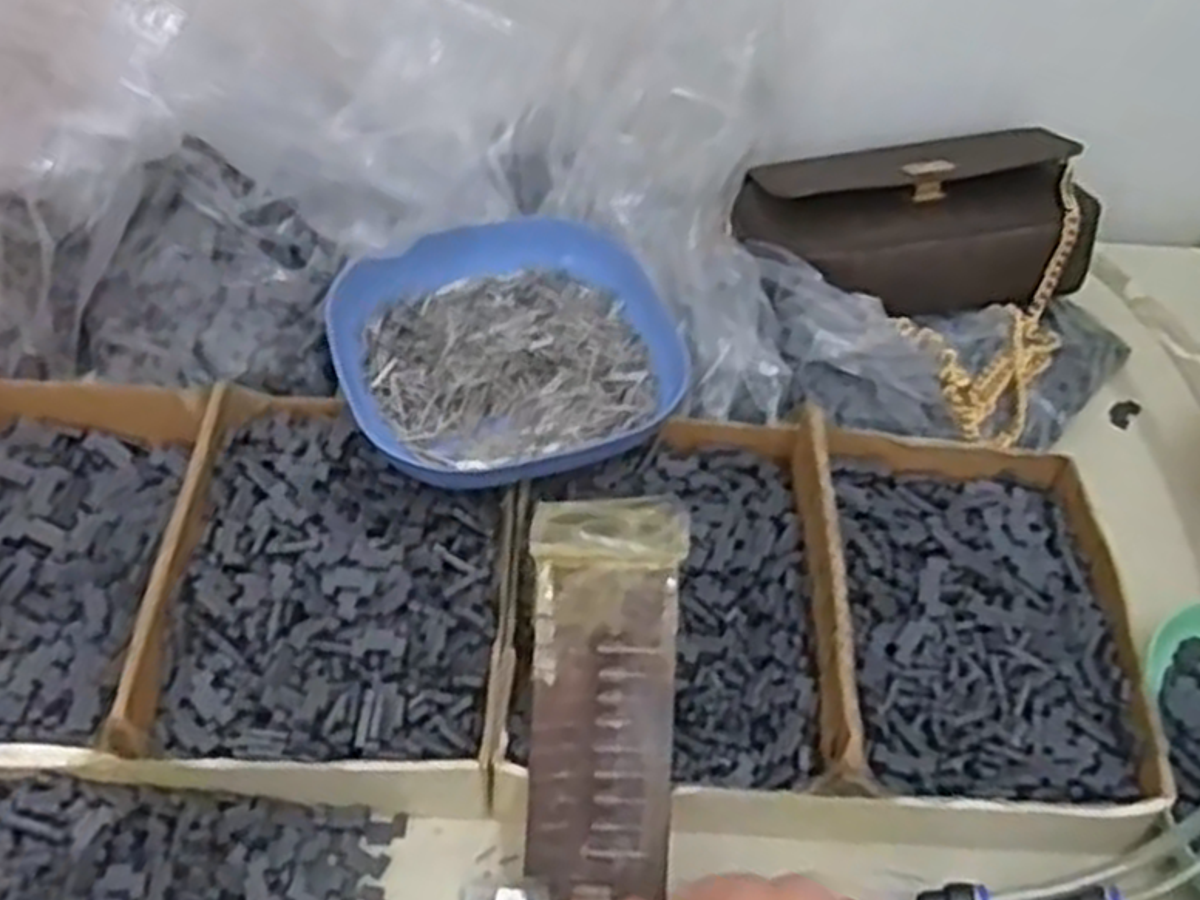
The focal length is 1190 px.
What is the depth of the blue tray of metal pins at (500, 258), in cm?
52.1
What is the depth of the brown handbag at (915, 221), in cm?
59.4
